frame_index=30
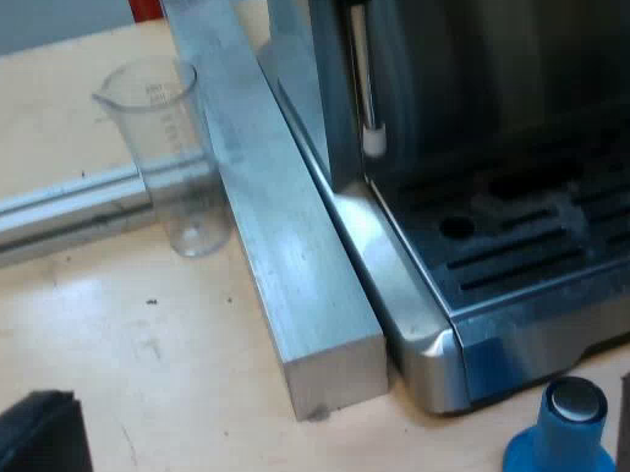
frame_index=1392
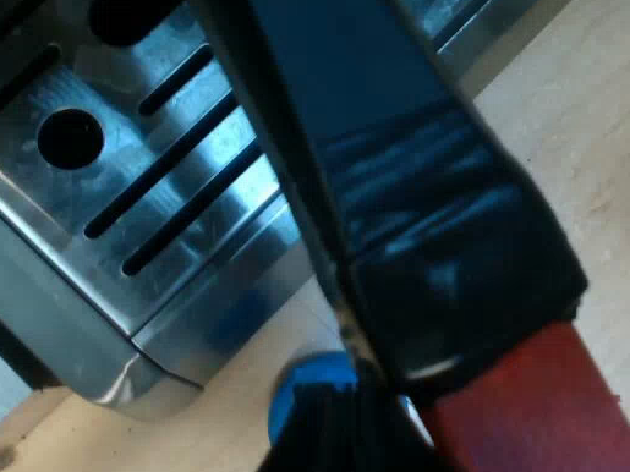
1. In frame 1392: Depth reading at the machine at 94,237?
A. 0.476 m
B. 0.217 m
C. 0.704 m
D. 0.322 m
B
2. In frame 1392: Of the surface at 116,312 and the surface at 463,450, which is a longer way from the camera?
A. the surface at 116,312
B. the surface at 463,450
A
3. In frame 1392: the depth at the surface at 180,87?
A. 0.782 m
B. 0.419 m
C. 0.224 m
C
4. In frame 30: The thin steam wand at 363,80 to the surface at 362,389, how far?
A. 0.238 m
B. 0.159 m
B
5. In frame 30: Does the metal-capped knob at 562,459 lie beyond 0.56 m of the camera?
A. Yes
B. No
B
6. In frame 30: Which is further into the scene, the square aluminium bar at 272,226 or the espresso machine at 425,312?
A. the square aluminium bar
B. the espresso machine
A
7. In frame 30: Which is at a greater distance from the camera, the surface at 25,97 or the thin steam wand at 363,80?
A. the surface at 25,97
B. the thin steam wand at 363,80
A
